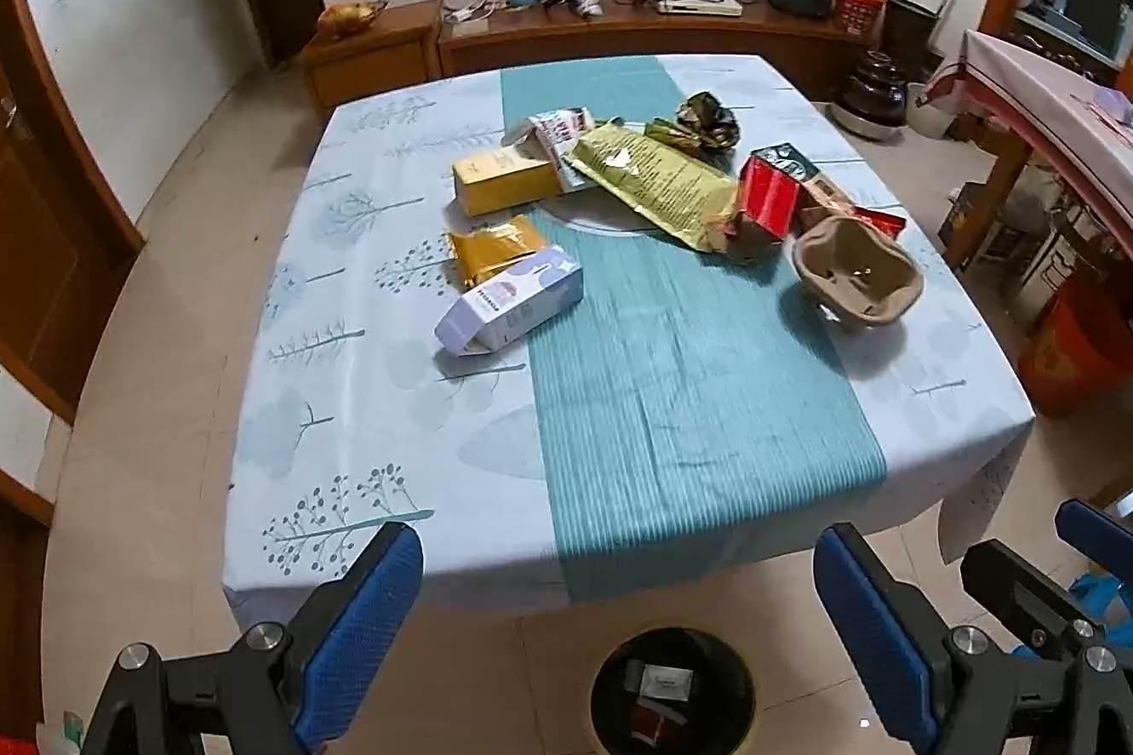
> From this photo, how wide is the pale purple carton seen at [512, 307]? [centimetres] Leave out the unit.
4.8
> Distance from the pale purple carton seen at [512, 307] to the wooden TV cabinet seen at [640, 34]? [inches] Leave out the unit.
68.1
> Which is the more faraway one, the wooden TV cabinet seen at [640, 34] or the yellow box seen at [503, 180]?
wooden TV cabinet
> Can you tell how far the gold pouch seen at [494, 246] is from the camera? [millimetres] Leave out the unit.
392
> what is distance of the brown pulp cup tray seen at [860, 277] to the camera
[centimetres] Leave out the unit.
40.7
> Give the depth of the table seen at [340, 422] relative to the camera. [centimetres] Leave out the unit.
33.9
